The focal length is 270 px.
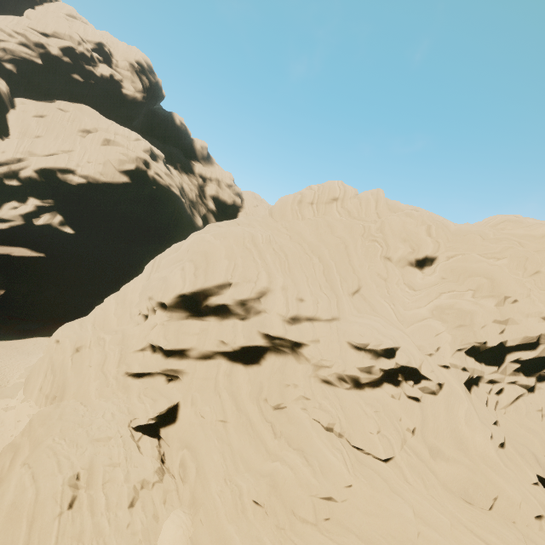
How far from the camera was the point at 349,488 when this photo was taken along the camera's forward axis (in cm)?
1644

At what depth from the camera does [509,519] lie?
14969 mm

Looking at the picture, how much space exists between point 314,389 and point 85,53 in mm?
82135

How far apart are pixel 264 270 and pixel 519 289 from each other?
63.7 feet

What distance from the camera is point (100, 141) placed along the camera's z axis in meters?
52.5

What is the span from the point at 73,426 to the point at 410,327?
25782mm

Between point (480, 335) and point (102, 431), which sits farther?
point (480, 335)

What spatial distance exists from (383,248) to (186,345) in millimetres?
21001

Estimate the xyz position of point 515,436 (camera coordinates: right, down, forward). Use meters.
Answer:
(16.27, 10.97, 18.23)

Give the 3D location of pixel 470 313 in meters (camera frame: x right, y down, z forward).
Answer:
(14.80, 3.09, 20.38)

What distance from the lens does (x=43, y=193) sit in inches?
1869

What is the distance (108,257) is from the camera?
182 feet

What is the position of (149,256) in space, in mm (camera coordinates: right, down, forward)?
(-28956, -3707, 64125)

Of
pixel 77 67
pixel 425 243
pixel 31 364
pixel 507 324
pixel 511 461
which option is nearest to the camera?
pixel 511 461

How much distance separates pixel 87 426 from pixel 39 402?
1123 cm

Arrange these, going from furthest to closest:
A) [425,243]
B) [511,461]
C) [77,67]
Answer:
[77,67] → [425,243] → [511,461]

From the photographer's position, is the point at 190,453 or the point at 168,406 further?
the point at 168,406

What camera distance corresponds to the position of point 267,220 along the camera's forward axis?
107 feet

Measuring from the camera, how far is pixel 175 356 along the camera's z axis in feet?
76.4

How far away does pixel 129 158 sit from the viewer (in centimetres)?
5444

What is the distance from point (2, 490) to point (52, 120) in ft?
201

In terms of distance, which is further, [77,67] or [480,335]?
[77,67]

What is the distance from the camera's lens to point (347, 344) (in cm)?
2180
